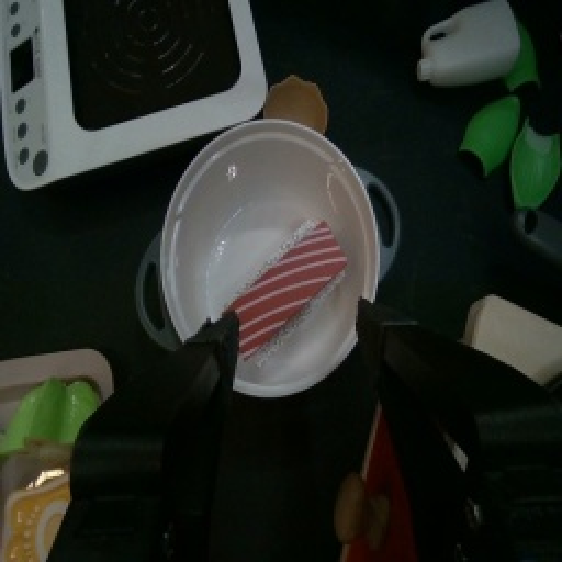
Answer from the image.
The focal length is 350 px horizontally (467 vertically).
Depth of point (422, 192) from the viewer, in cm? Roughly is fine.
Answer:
The camera is separated from point (422, 192) by 23 centimeters.
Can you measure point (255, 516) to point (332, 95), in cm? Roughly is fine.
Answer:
Straight-line distance, point (255, 516) to point (332, 95): 22 centimeters.
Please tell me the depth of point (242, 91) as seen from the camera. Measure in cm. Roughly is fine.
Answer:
The estimated depth of point (242, 91) from the camera is 23 centimeters.
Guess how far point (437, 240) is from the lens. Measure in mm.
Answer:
The range from the camera to point (437, 240) is 226 millimeters.
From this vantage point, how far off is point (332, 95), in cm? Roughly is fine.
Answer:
Point (332, 95) lies at roughly 25 centimeters from the camera.
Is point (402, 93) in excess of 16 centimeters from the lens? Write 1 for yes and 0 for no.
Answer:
1
